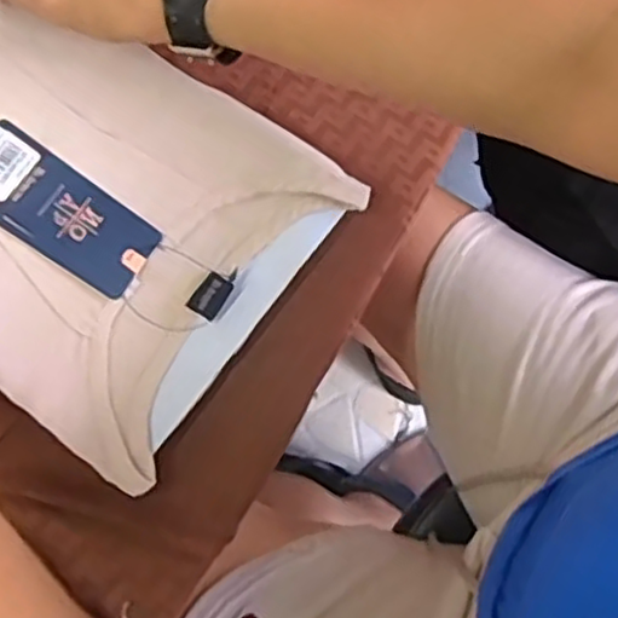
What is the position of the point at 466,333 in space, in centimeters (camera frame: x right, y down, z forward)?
(11.5, 1.7, 58.6)

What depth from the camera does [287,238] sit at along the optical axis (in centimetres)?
48.0

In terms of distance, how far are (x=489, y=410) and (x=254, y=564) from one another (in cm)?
20.1

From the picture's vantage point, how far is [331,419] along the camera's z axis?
1.11 metres

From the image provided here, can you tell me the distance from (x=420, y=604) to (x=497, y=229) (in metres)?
0.27

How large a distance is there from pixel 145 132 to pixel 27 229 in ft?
0.29

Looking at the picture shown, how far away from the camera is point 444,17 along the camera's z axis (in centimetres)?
35.5

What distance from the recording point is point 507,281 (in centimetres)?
59.0

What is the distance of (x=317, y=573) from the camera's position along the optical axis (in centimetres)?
58.1

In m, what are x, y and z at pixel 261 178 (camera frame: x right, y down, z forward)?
(-0.028, -0.079, 0.481)

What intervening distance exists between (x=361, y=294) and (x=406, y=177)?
0.264 feet

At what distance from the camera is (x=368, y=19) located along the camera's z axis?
14.67 inches

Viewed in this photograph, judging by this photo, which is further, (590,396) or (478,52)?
(590,396)

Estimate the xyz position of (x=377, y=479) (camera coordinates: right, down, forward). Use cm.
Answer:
(9.1, 21.8, 107.4)

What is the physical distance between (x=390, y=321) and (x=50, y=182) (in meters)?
0.29

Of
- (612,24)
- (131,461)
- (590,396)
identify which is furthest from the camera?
(590,396)

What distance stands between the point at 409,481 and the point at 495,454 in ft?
1.70

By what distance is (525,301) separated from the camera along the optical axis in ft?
1.92

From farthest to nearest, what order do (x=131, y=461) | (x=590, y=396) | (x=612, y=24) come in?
1. (x=590, y=396)
2. (x=131, y=461)
3. (x=612, y=24)

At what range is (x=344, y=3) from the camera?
0.38 metres

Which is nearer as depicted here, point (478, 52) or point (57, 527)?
point (478, 52)

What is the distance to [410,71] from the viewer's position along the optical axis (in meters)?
0.38

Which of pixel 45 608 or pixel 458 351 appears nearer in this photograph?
pixel 45 608
